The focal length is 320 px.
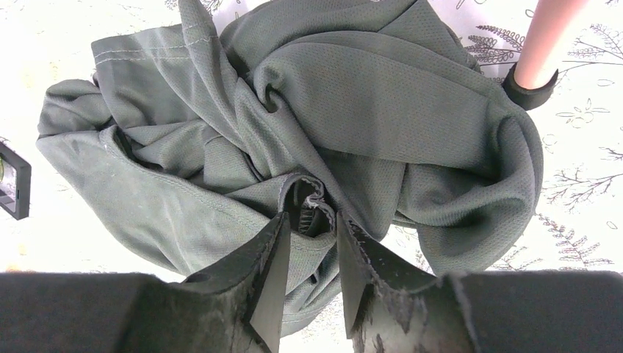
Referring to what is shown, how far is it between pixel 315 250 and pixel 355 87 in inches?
3.04

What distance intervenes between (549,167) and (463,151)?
0.057m

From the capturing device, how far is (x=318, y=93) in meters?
0.140

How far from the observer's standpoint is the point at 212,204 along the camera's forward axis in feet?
0.587

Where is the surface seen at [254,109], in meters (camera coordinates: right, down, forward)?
(-0.029, -0.034, 0.152)

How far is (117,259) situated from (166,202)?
0.497 feet

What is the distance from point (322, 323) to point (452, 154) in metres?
0.158

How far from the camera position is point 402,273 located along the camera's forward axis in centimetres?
7.7

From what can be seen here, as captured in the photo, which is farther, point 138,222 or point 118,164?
point 138,222

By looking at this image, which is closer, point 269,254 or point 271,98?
point 269,254

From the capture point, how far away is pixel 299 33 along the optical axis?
5.85 inches

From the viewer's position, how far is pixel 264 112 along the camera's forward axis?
14.6 cm

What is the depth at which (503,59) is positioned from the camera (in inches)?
5.97

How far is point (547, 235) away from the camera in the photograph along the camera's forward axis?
162 millimetres

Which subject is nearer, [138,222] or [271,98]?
[271,98]

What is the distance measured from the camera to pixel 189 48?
0.159m

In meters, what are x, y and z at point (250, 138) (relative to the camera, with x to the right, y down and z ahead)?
(-0.033, -0.021, 0.164)

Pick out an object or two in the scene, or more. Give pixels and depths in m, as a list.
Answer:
- shirt (366, 95): 0.136 m
